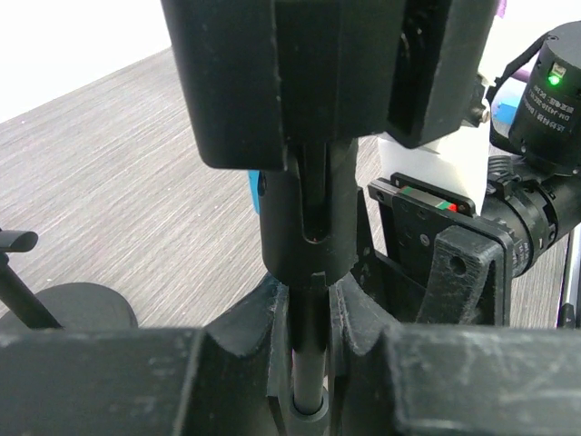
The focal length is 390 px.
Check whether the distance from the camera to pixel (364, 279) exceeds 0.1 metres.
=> yes
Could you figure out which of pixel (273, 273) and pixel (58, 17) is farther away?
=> pixel (58, 17)
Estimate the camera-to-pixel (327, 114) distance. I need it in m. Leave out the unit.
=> 0.062
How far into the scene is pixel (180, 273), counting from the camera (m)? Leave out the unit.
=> 0.389
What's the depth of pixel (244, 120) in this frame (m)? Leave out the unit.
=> 0.062
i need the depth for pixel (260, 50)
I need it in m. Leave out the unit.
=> 0.056
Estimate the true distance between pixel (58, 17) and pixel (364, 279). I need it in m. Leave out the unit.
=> 0.601
